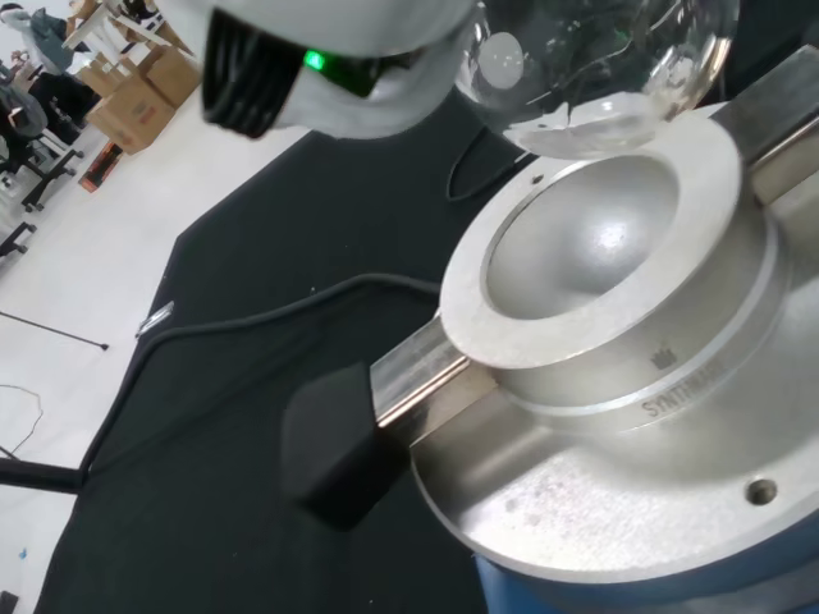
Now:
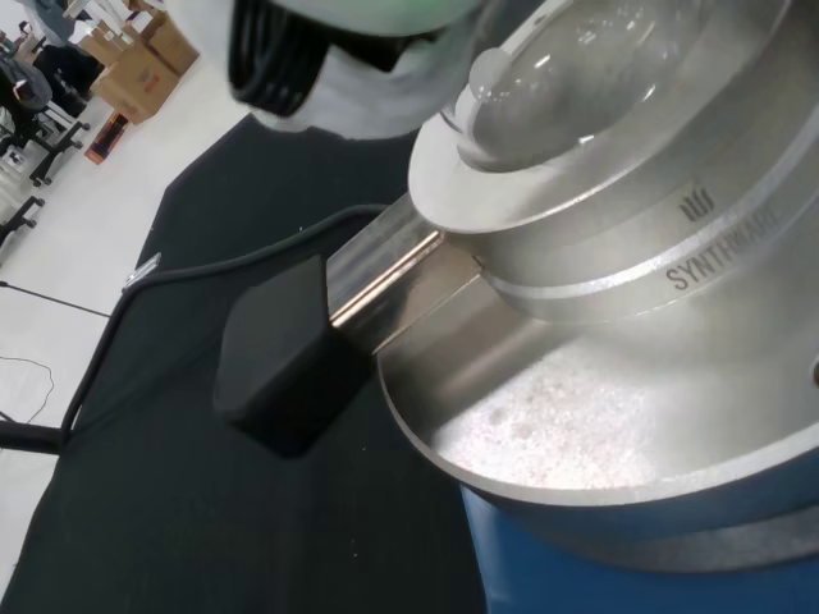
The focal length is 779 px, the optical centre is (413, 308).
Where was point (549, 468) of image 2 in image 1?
[554, 552]
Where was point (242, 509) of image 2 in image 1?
[262, 556]
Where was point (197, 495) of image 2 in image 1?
[219, 541]
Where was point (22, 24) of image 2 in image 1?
[19, 53]
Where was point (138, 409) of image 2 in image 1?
[157, 456]
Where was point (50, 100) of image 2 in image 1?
[45, 127]
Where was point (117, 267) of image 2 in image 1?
[108, 296]
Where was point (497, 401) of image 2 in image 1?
[511, 492]
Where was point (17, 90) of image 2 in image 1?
[12, 117]
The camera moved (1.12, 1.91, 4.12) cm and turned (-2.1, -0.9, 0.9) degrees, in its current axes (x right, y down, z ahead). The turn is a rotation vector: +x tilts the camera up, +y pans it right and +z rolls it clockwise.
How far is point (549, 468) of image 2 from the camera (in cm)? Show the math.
Match in image 1: (554, 552)
Lens distortion: small
With the camera's turn undone = (554, 552) rotated by (2.1, 0.9, -0.9) degrees = (569, 519)
Parallax in y = 519 - 468 = 51 px
Pixels from centre = 519 - 308 = 211 px
Depth = (focal length * move down - pixels from centre * move ahead) / parallax = (779 * 1.91 - 211 * 4.12) / 51 = (1487.89 - 869.32) / 51 = 618.57 / 51 = 12.1 cm
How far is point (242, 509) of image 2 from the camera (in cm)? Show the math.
Match in image 1: (262, 556)
Lens distortion: small
With the camera's turn undone = (262, 556) rotated by (2.1, 0.9, -0.9) degrees = (280, 526)
Parallax in x = 280 - 242 = 38 px
Pixels from centre = 280 - 413 = -133 px
Depth = (focal length * move right - pixels from centre * move ahead) / parallax = (779 * 1.12 - (-133) * 4.12) / 38 = (872.48 - (-547.96)) / 38 = 1420.44 / 38 = 37.4 cm
